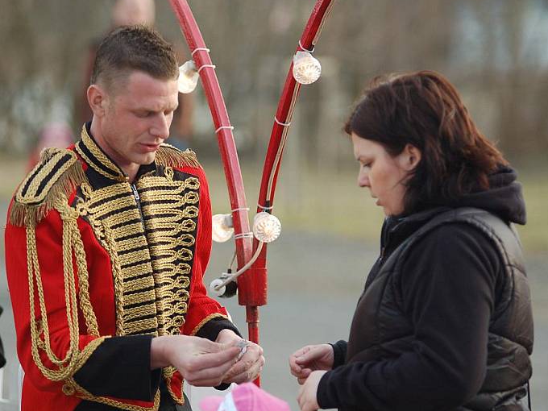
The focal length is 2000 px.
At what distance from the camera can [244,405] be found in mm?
4894

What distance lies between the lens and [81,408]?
5.11m

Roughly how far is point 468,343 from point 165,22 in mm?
33541

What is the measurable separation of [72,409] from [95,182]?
597mm

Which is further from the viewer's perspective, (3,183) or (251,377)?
(3,183)

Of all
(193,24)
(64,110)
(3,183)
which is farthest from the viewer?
(64,110)

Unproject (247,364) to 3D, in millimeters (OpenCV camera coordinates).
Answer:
(-67, 405, 5077)

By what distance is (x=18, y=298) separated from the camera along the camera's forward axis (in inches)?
197

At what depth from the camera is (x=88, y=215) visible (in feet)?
16.6

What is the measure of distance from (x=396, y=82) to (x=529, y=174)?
35.7 m

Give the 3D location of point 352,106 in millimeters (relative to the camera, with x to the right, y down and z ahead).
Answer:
(202, -253, 5123)

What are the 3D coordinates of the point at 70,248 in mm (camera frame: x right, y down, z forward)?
(-502, 106, 4918)

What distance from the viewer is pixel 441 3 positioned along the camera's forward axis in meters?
46.6

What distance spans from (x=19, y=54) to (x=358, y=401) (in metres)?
33.5

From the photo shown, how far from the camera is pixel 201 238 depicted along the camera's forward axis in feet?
18.8

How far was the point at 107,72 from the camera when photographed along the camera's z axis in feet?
16.8

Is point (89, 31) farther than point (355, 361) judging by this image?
Yes

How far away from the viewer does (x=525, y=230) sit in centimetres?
2523

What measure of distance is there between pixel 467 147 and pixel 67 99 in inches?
1512

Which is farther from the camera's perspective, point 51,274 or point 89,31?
point 89,31

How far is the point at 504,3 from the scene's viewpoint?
45.8m

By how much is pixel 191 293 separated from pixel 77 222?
0.72 meters

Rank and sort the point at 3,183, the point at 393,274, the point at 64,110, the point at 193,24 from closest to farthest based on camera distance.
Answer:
the point at 393,274 → the point at 193,24 → the point at 3,183 → the point at 64,110
